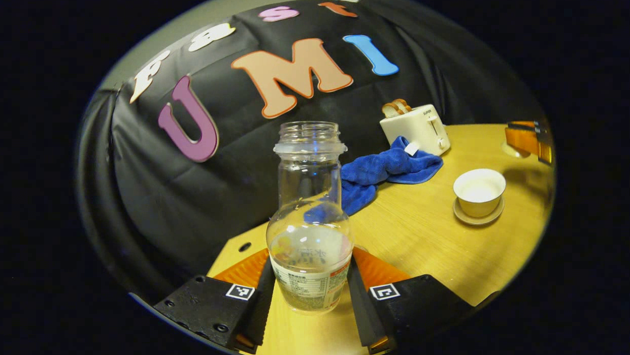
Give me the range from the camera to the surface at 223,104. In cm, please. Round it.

Depth: 43 cm.

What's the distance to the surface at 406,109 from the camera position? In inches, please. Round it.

About 15 in.

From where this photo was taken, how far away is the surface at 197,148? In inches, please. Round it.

Around 18 in.

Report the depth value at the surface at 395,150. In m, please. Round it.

Looks like 0.34 m.

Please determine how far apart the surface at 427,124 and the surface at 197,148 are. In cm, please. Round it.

roughly 70 cm

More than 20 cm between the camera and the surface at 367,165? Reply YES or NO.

YES.

